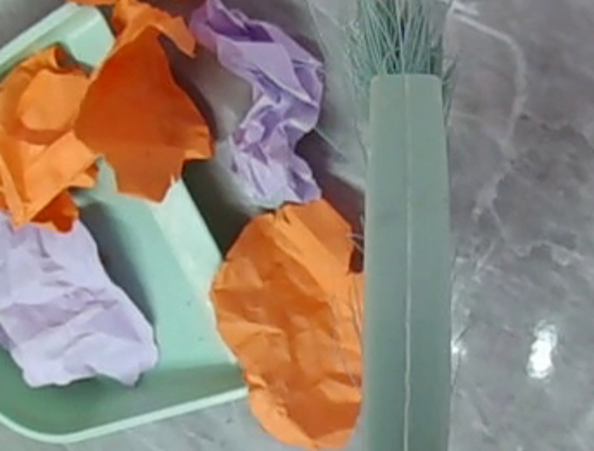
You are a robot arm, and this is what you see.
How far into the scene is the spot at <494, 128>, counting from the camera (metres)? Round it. 0.22
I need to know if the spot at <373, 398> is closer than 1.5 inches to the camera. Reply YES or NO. NO
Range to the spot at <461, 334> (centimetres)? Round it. 25
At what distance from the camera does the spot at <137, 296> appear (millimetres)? 276
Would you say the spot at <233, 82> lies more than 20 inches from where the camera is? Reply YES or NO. NO
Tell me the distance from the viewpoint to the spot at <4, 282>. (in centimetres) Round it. 28
